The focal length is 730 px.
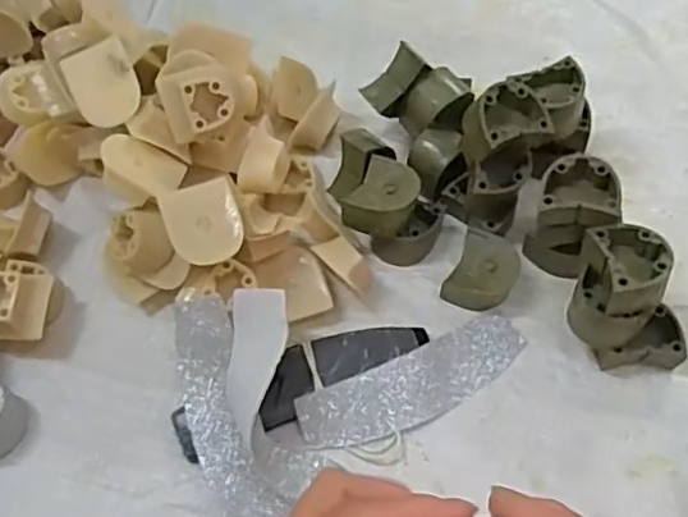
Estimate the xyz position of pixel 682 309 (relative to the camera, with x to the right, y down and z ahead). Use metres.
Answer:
(0.213, 0.032, 0.459)

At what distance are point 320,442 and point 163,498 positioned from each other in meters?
0.093

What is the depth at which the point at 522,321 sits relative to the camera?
18.18 inches

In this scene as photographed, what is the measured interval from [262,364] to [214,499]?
0.080m

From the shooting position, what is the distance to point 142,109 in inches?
17.69

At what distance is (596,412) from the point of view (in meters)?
0.429

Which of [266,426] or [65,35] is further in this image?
[65,35]

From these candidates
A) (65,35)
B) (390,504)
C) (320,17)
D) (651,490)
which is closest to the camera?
(390,504)

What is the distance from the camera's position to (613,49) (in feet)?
1.862

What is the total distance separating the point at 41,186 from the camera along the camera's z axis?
1.645 feet

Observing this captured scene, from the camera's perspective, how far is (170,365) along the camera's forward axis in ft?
1.471

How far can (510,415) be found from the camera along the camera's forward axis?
0.429m

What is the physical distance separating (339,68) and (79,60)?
0.200 metres

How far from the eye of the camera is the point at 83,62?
0.445 metres

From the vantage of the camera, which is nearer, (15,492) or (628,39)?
(15,492)

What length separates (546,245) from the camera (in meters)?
0.463

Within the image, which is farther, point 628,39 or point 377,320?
point 628,39

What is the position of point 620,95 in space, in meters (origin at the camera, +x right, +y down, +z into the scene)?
(0.209, -0.123, 0.548)

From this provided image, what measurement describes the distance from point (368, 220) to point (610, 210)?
141 millimetres

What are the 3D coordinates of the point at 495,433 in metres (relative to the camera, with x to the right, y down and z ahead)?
(0.089, 0.102, 0.425)

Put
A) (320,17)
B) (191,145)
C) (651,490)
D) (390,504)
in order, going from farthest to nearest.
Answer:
(320,17) > (191,145) > (651,490) > (390,504)

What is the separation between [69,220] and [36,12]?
0.168 meters

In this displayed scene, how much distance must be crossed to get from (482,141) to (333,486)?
0.793ft
